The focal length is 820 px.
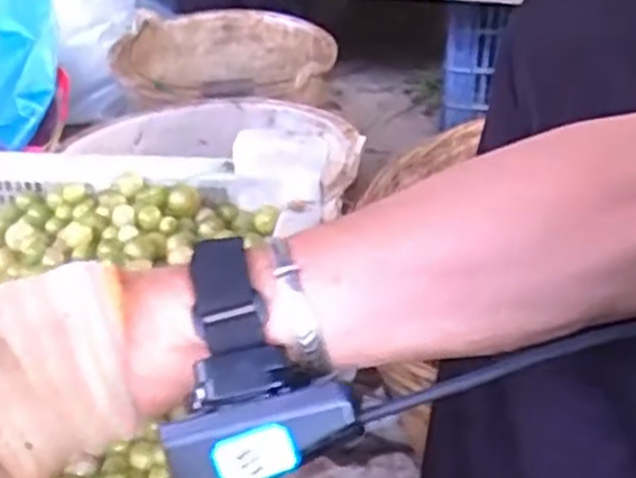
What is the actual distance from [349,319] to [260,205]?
0.24 meters

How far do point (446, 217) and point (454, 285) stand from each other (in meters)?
0.03

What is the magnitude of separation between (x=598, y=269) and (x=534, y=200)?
0.03 metres

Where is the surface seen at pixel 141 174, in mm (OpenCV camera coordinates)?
(-116, -42, 536)

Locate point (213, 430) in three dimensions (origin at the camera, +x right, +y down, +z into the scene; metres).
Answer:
(-0.036, 0.067, 0.280)

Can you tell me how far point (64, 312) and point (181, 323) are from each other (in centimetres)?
4.4

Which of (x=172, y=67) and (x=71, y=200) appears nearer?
(x=71, y=200)

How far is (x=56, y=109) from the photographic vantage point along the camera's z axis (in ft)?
2.64

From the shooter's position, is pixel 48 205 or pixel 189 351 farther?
pixel 48 205

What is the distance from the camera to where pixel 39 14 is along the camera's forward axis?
782 mm

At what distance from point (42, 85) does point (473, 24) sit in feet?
2.17

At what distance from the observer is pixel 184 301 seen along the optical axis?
1.017ft

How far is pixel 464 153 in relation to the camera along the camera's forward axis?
91.5cm

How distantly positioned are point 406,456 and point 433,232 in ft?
1.38

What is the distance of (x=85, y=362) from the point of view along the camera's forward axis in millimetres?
296

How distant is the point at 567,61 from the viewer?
39.0cm

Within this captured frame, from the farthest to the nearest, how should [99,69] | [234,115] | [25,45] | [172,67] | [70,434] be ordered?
[99,69] > [172,67] > [234,115] > [25,45] > [70,434]

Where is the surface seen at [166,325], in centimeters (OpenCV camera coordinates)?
(-5.8, 3.3, 30.9)

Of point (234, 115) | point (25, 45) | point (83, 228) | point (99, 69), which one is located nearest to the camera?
point (83, 228)

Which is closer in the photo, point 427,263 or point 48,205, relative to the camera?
point 427,263

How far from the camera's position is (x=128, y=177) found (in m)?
0.53

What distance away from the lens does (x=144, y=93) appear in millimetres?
1030

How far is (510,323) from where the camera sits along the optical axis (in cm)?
31.2
